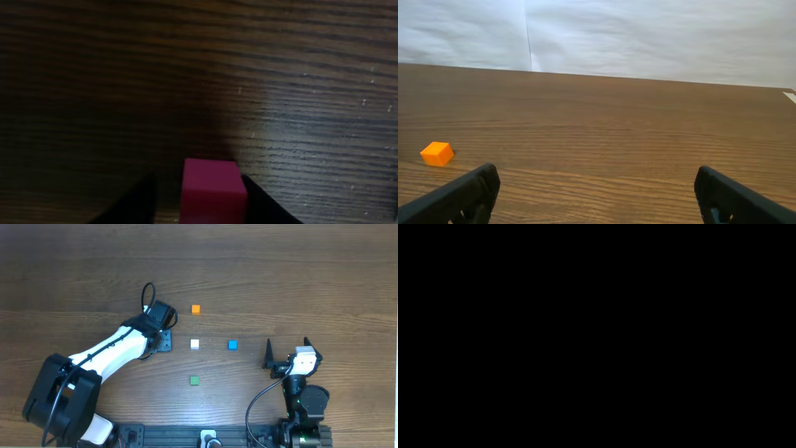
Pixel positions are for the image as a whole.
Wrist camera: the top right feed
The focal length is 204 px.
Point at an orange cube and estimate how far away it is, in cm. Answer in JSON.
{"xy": [436, 154], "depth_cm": 30.4}
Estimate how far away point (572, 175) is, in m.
0.310
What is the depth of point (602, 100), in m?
0.506
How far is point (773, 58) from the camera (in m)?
0.565
